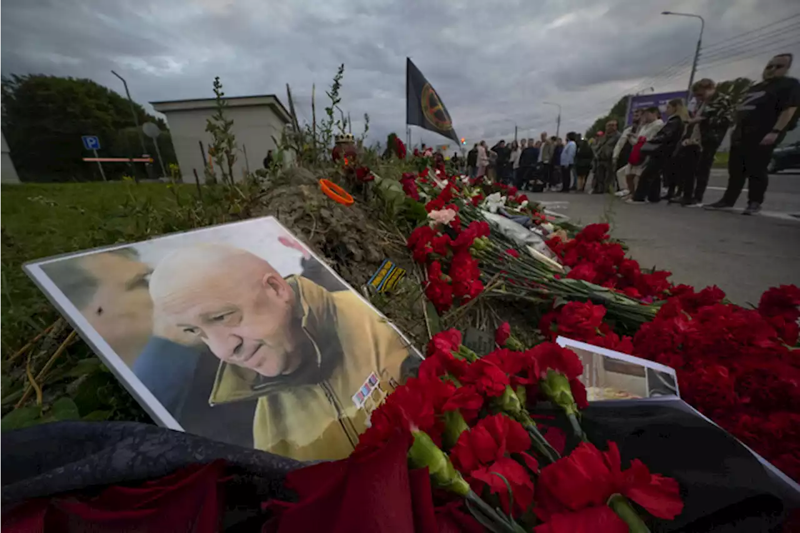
- d(the red carnation at (602, 483), the framed portrait photo at (235, 335)): 25.5 cm
- max dimension of the framed portrait photo: 29.4 cm
- the red carnation at (602, 483)-the bunch of red carnation at (512, 444) closer to camera: the red carnation
